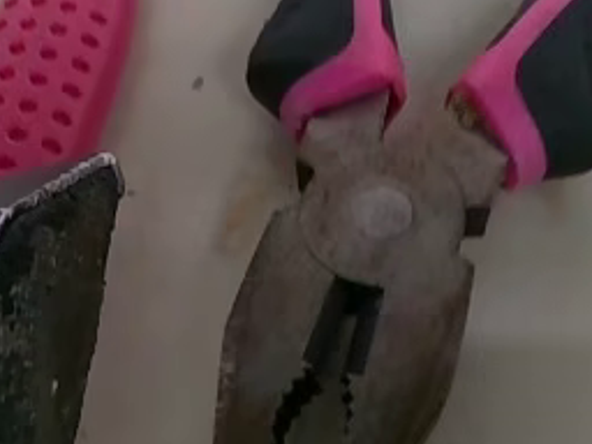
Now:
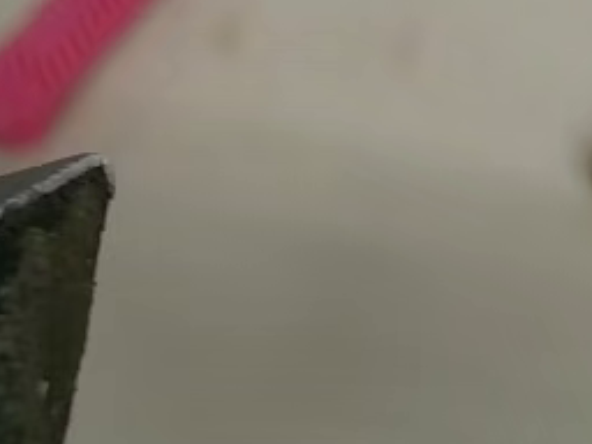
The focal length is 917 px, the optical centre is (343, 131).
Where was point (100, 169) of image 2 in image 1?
on the gripper
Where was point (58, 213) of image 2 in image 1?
on the gripper
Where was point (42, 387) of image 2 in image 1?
on the gripper
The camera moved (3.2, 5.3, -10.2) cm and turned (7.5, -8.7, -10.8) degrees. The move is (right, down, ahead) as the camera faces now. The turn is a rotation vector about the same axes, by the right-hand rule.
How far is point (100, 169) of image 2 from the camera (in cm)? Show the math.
Match in image 1: it moves with the camera, so can't triangulate
Depth ≈ 9.7 cm
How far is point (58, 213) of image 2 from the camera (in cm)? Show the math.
Match in image 1: it moves with the camera, so can't triangulate
Depth ≈ 8.6 cm
